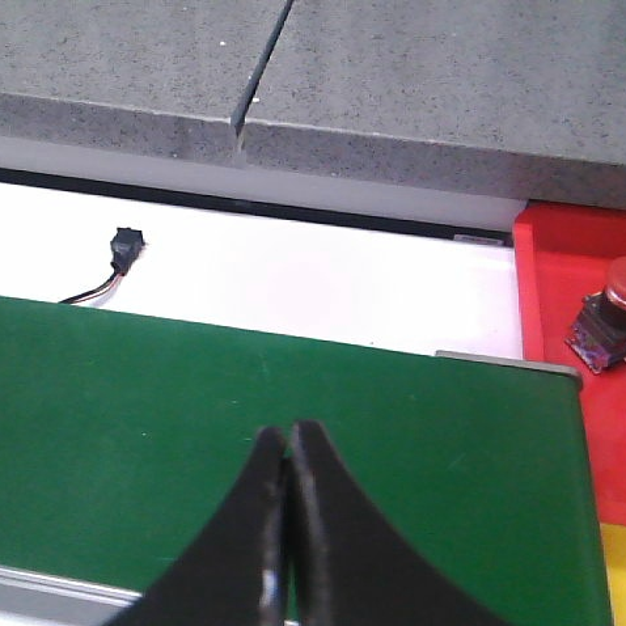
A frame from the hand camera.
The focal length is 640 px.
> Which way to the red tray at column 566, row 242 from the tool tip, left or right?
Right.
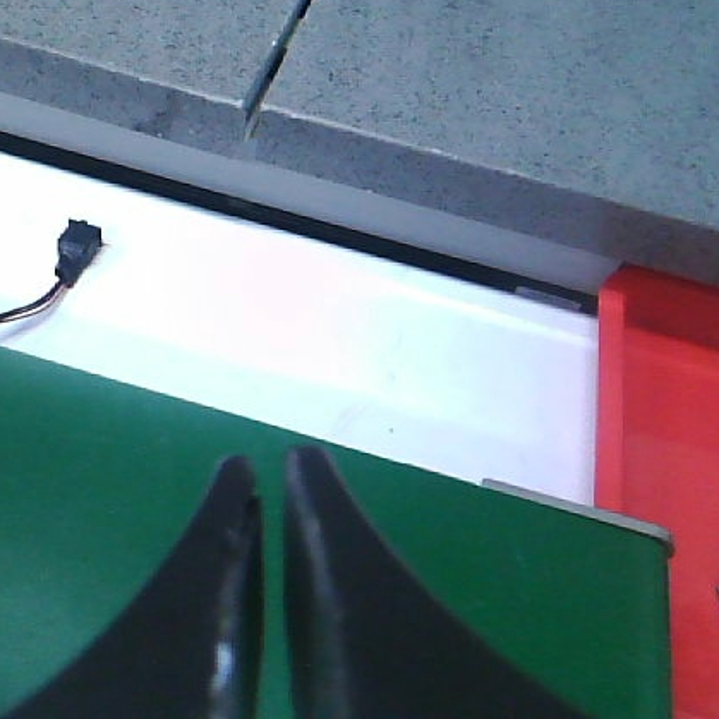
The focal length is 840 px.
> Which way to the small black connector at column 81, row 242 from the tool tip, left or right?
Left.
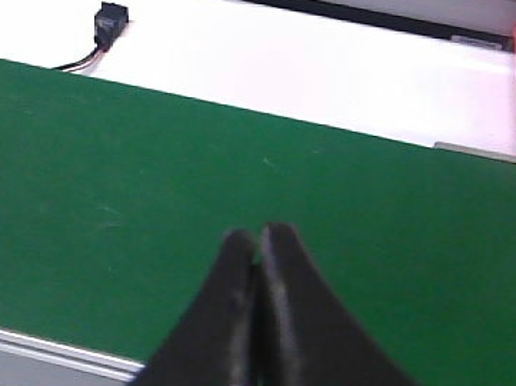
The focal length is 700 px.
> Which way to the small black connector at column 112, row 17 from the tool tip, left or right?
Left.
